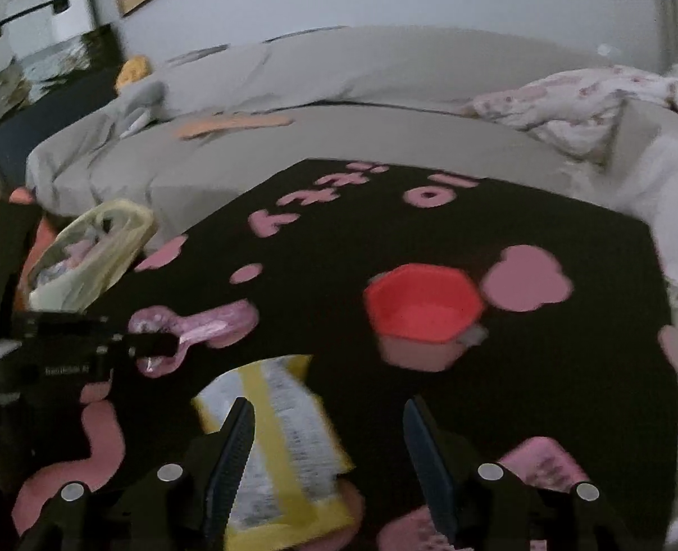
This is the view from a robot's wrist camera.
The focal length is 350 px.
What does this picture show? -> It shows a robot gripper's view of a black table with pink patterns and a few small items on it, in front of a grey-covered sofa.
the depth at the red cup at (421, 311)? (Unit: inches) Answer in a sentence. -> It's roughly 7.9 inches from the lens.
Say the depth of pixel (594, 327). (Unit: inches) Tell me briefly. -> Close to 7.8 inches.
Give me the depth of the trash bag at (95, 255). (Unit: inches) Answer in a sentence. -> It's about 14.6 inches away.
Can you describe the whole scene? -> A black surface with pink shapes and markings holds a red hexagonal container, a yellow and white packet and a shiny pink item near a black gripper. Behind it is a long sofa with a light grey cover and some bunched-up fabric at its right end. A lined bin stands on the left, and dark gripper fingers show along the bottom edge.
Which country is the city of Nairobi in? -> Kenya
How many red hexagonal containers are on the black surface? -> There is one red hexagonal container.
